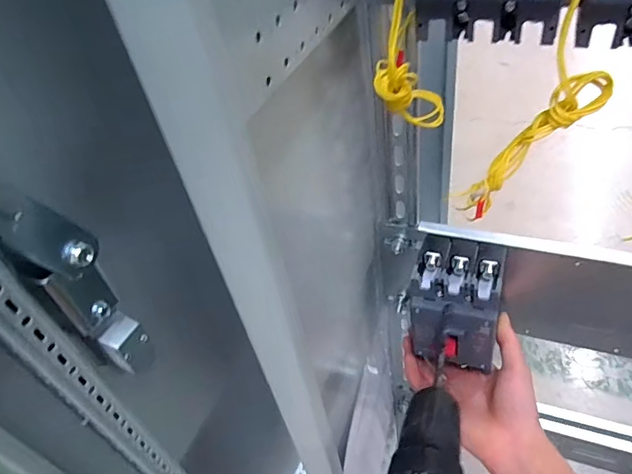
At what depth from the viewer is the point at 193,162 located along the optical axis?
0.198m

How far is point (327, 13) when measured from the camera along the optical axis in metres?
0.272

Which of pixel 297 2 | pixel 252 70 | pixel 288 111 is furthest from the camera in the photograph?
pixel 288 111

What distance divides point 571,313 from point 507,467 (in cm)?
17.3

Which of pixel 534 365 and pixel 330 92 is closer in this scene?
pixel 330 92

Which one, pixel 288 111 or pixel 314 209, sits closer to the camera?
pixel 288 111

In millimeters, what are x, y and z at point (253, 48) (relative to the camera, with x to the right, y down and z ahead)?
(-27, -82, 209)

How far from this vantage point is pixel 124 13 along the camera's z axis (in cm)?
15.5

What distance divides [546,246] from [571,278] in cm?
9.4

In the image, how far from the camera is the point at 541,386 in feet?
3.079

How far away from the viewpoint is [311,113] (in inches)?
14.82

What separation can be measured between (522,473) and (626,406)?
2.193 feet

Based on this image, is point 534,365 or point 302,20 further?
point 534,365

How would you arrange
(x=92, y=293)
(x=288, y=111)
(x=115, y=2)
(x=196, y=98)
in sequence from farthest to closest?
(x=288, y=111)
(x=92, y=293)
(x=196, y=98)
(x=115, y=2)

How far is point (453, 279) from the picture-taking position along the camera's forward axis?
0.422m

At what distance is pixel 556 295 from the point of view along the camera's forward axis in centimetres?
47.1

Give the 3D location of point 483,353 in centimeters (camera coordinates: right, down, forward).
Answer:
(15.1, 10.5, 41.7)

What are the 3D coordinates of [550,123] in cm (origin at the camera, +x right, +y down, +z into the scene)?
(12.7, -6.1, 24.7)

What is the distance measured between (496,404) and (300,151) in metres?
0.286

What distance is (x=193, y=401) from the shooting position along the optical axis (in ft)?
1.556

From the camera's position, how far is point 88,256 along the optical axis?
24.7cm

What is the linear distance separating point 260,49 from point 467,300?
27.8cm
